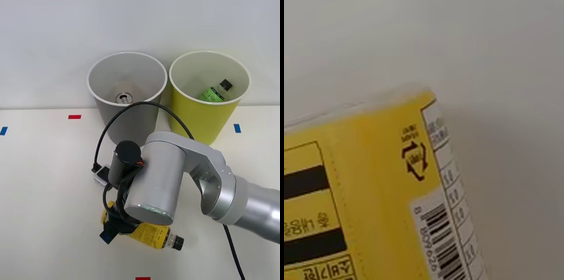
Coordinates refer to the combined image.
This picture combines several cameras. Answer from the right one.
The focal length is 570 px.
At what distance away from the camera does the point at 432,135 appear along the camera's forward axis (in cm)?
12.6

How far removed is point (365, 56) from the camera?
0.171 meters

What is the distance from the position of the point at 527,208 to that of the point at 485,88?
0.039 metres

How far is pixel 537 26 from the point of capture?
0.552 ft

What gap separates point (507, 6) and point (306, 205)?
91 millimetres

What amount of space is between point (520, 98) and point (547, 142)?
1.6 centimetres

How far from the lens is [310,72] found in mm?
172

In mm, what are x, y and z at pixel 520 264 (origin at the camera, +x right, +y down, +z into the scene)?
(30, 39, 177)

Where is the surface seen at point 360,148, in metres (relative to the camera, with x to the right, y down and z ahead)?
(-0.013, 0.002, 0.113)

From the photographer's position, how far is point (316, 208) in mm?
112

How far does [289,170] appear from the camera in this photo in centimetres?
11.1

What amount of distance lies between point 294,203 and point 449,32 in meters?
0.080

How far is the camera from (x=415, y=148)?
12.1 cm

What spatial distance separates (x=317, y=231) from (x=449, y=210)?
0.031 m

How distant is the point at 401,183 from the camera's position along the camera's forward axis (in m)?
0.117

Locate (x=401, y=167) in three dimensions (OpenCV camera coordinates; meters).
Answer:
(-0.005, 0.006, 0.118)

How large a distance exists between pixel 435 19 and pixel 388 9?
1.4cm

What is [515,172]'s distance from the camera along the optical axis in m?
0.174
